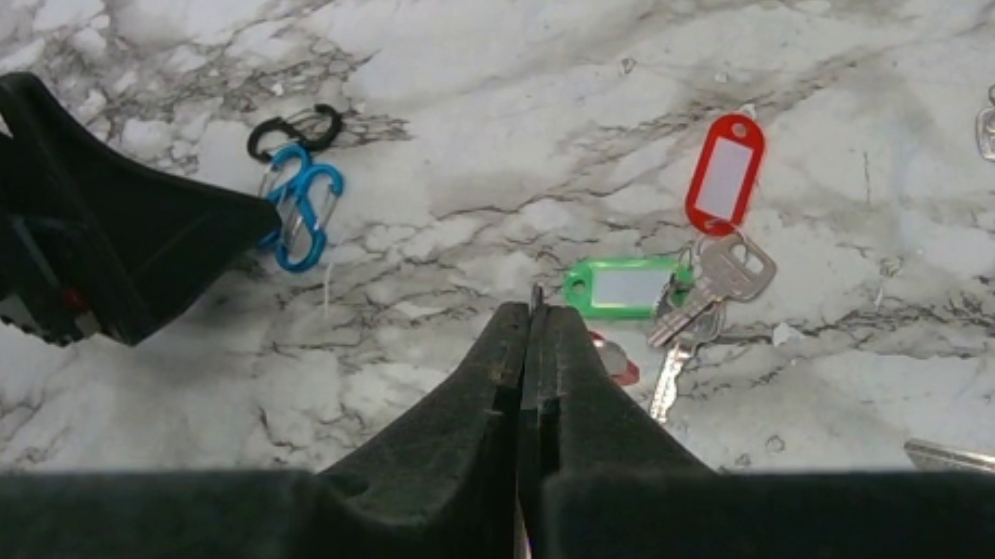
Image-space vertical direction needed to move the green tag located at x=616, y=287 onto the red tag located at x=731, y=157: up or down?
up
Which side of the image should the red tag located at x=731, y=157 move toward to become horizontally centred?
left
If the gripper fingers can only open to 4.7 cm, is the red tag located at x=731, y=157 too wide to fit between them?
no
